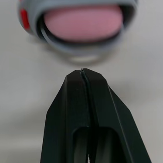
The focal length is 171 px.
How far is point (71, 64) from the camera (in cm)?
12.0
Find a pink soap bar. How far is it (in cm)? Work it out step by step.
Position in the image: (84, 22)
Opposite edges: (46, 26), (122, 22)
Size in the image = √((122 - 46)² + (26 - 22)²) = 76 px
Physical size ≈ 4.2 cm
Depth = focal length · physical size / size in the image = 171 · 4.2 / 76 = 9.5 cm
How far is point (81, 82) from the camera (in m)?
0.075
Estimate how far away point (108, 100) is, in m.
0.065
